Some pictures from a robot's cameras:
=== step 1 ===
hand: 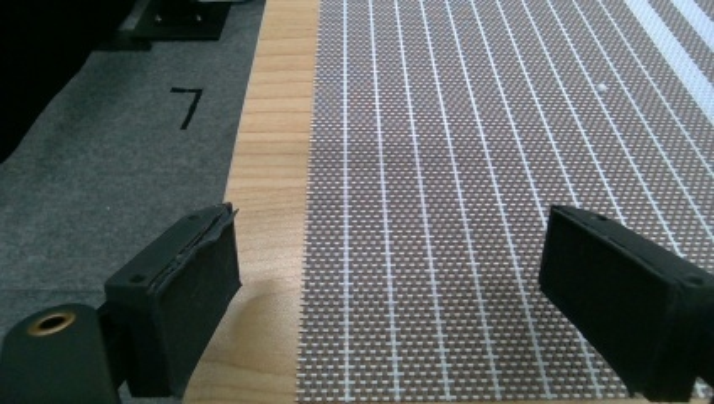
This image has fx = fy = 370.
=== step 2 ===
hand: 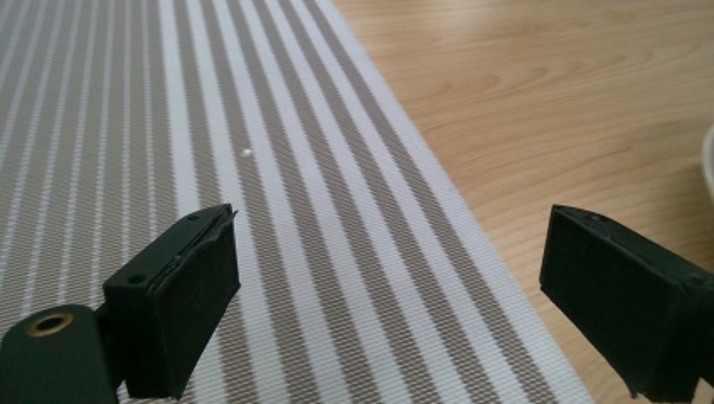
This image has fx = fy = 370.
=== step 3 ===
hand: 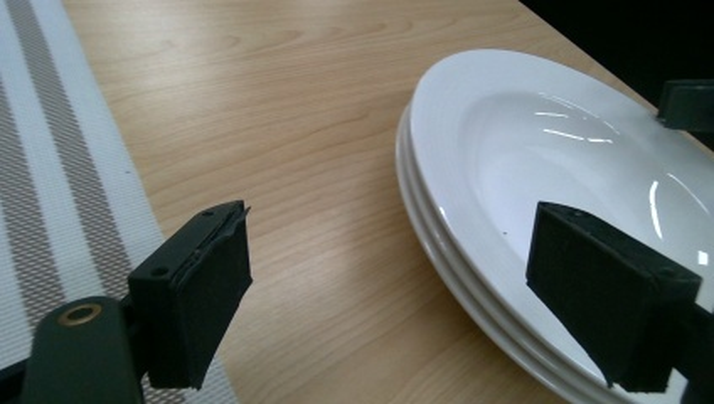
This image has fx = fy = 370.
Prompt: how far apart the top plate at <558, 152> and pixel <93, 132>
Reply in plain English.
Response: It's about 0.262 metres.

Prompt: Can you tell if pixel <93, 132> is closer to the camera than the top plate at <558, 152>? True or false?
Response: true

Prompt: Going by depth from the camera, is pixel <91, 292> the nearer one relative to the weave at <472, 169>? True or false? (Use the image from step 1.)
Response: false

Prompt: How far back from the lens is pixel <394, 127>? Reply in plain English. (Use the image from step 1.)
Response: I'd estimate 0.138 metres.

